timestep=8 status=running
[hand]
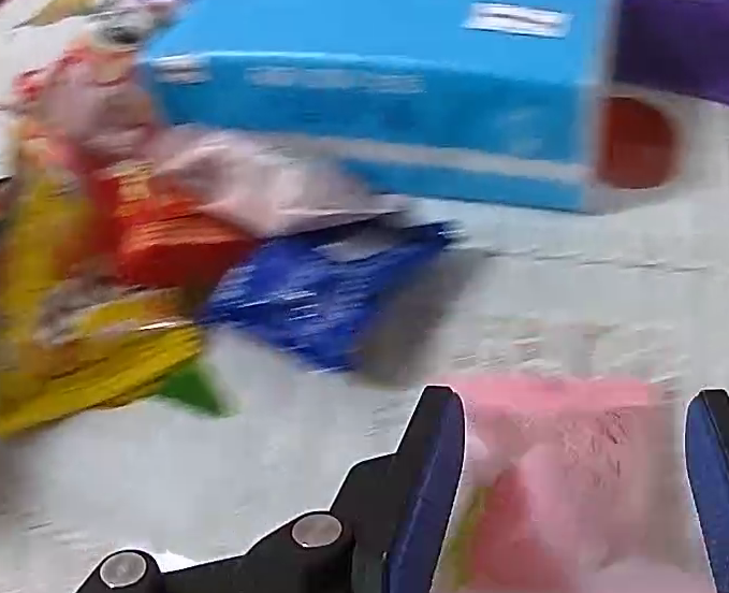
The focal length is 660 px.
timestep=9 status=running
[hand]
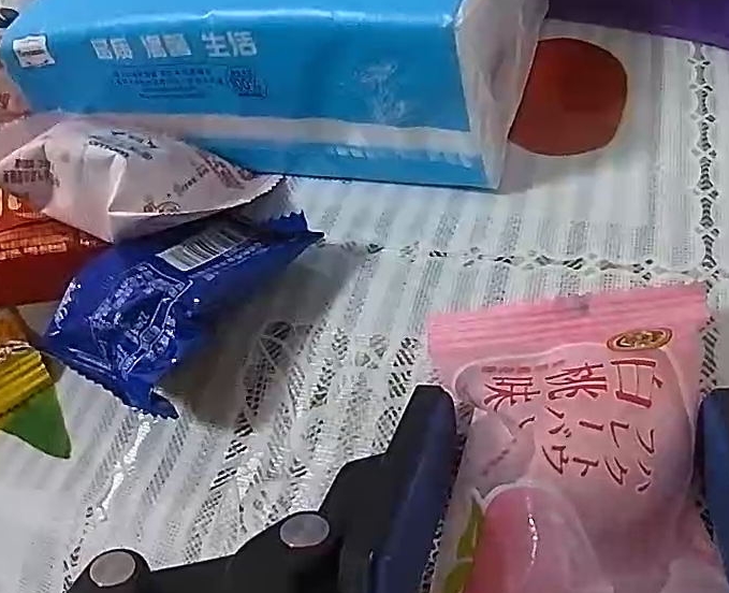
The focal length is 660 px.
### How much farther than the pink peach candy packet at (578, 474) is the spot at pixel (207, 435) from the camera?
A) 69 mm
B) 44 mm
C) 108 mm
B

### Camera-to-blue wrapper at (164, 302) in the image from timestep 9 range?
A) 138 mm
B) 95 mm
A

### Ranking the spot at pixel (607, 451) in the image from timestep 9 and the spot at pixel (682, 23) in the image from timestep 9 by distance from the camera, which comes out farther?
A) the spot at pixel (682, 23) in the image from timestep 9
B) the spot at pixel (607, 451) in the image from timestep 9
A

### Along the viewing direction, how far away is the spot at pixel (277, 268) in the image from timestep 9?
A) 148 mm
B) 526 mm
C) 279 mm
A

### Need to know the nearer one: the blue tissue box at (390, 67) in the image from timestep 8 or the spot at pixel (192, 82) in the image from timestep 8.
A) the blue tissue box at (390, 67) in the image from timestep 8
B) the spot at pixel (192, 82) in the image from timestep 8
A

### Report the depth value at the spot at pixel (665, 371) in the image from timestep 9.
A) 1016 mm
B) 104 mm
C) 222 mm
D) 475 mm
B

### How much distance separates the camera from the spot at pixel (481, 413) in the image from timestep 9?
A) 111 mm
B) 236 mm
A

